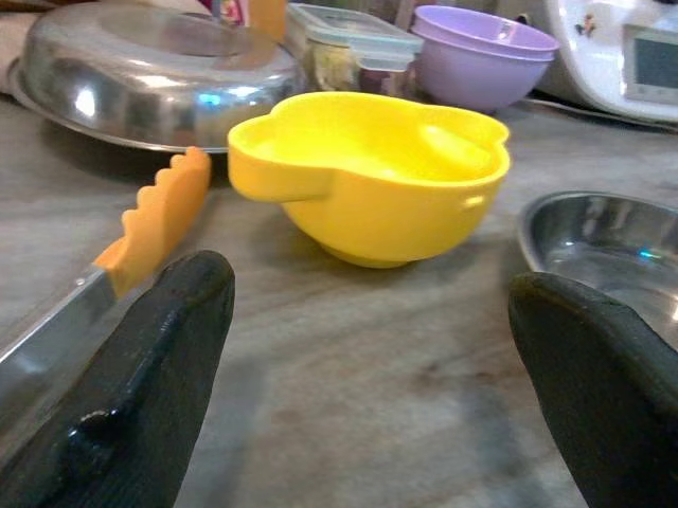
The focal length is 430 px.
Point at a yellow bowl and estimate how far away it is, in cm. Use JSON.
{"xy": [371, 175], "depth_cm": 15.2}
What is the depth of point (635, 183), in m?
0.327
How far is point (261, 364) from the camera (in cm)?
13.3
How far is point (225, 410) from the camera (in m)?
0.118
